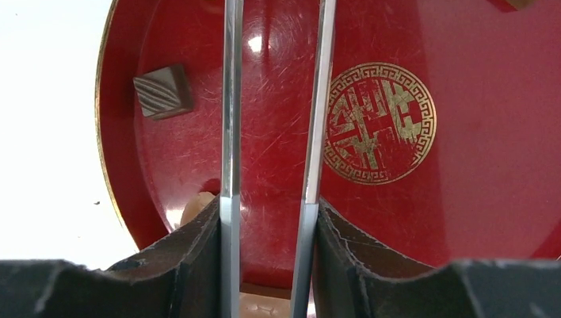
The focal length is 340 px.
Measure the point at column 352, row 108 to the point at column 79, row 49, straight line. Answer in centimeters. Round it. ~16 centimeters
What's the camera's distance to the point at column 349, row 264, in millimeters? ~73 millimeters
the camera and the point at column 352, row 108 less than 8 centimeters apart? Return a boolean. false
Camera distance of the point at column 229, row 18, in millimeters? ~114 millimeters
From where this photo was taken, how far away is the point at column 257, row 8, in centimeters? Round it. ~19 centimeters
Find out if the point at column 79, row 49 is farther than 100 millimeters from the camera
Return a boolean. true
